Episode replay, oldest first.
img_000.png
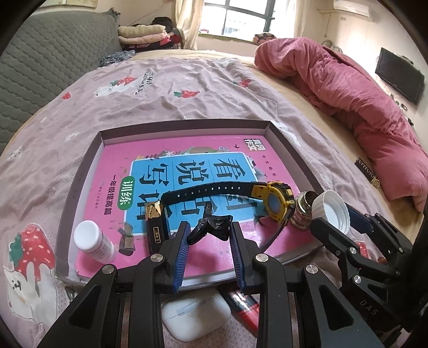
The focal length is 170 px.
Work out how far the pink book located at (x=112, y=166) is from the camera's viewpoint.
roughly 20.8 cm
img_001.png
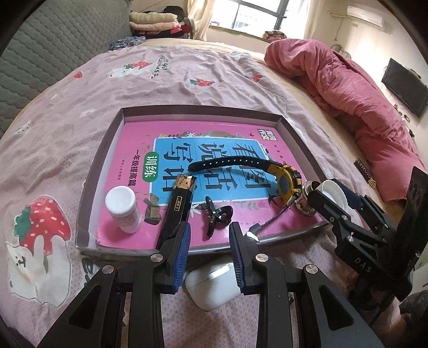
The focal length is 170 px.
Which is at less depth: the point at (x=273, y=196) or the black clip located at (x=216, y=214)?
the black clip located at (x=216, y=214)
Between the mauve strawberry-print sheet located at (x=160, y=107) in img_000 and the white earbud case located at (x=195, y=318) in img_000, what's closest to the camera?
the white earbud case
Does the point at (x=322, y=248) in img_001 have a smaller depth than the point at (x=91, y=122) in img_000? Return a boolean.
true
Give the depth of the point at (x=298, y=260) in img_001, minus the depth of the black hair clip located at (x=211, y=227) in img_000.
5.2 cm
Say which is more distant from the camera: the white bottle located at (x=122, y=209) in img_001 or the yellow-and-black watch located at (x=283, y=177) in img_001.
the yellow-and-black watch
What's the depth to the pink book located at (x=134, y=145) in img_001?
roughly 21.8 cm
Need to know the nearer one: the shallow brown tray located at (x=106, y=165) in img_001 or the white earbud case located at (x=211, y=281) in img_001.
the white earbud case
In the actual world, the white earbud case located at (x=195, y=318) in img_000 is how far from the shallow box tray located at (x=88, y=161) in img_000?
roughly 23.2 cm
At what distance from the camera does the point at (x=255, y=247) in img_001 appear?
roughly 9.0 cm
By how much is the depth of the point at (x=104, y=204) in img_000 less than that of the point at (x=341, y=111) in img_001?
32.1 cm
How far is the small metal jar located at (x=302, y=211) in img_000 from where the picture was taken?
roughly 16.0 cm
